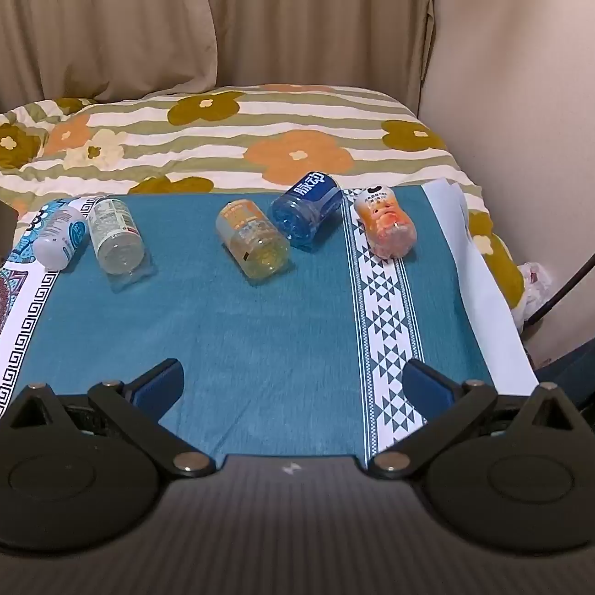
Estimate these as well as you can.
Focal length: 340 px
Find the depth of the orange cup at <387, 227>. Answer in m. The depth is 0.38 metres.
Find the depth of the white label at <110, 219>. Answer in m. The depth is 0.38 metres.
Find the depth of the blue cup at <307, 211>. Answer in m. The depth is 0.39 metres.
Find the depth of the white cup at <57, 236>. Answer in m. The depth is 0.37 metres.
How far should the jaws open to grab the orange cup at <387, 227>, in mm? That'd be about 55 millimetres.
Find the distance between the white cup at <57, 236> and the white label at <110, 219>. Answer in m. Estimated: 0.09 metres.
